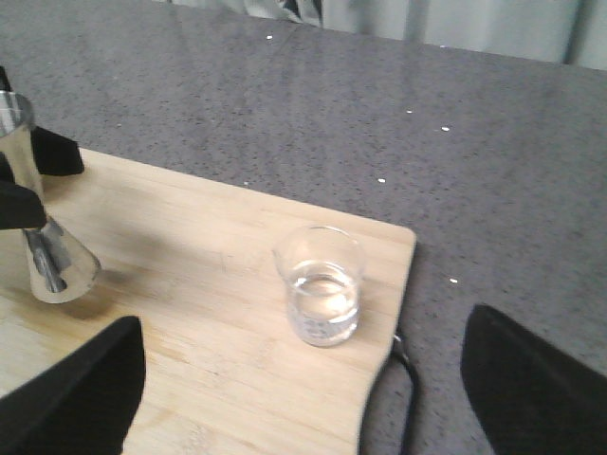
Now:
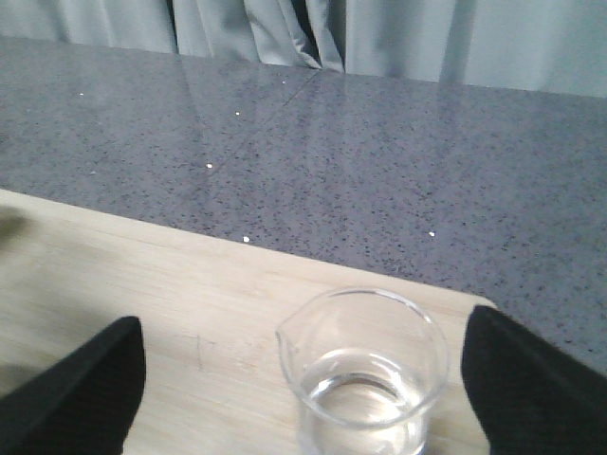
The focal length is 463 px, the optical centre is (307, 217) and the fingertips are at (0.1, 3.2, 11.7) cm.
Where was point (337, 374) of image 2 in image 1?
[308, 275]
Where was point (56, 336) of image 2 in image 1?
[127, 252]
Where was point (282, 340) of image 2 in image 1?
[276, 254]
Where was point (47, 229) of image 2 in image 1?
[100, 175]
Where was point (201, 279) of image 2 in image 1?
[218, 214]
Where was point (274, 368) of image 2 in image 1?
[271, 271]
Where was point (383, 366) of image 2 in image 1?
[332, 267]
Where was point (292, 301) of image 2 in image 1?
[281, 230]
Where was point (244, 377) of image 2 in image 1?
[252, 277]
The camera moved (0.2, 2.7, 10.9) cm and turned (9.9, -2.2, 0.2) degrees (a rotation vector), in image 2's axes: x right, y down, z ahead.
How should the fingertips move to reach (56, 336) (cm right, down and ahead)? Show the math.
In image 1: (127, 252)
Lens distortion: small
Corrected for the turn = (127, 252) rotated by (-9.9, 2.2, -0.2) degrees = (143, 334)
Parallax in x = 143 − 56 = 87 px
Pixels from centre = 143 − 307 = -164 px
Depth = (focal length × move right − pixels from centre × move ahead) / parallax = (463 × 0.2 − (-164) × 10.9) / 87 = (92.6 − (-1787.6)) / 87 = 1880.2 / 87 = 21.6 cm
Right of the camera = (x − centre x) × depth / focal length = (56 − 307) × 21.6 / 463 = -11.7 cm
Down from the camera = (y − centre y) × depth / focal length = (336 − 217) × 21.6 / 463 = 5.6 cm
From the fingertips = (right, down, depth) − fingertips = (-11.7, 5.6, 21.6) − (0.1, 3.2, 11.7) = (-11.8, 2.4, 9.9) cm
Is that point where the fingertips would close? no
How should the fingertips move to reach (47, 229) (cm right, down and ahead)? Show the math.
In image 1: (100, 175)
Lens distortion: small
Corrected for the turn = (100, 175) rotated by (-9.9, 2.2, -0.2) degrees = (121, 256)
Parallax in x = 121 − 47 = 74 px
Pixels from centre = 121 − 307 = -186 px
Depth = (focal length × move right − pixels from centre × move ahead) / parallax = (463 × 0.2 − (-186) × 10.9) / 74 = (92.6 − (-2027.4)) / 74 = 2120 / 74 = 28.6 cm
Right of the camera ≈ -15.8 cm
Down from the camera ≈ 0.7 cm
From the fingertips = (right, down, depth) − fingertips = (-15.8, 0.7, 28.6) − (0.1, 3.2, 11.7) = (-15.9, -2.5, 16.9) cm
Is that point where the fingertips would close? no
